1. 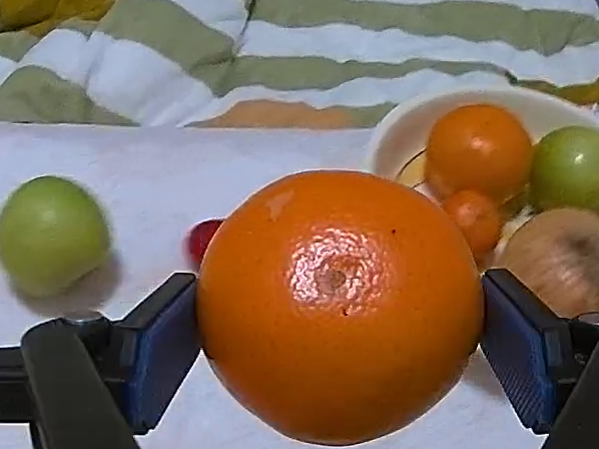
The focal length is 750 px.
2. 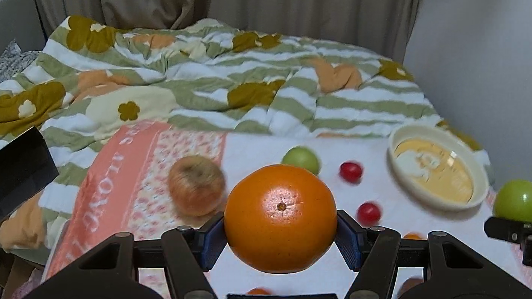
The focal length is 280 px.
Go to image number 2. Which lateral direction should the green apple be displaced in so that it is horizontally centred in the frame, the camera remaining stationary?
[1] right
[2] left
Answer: 2
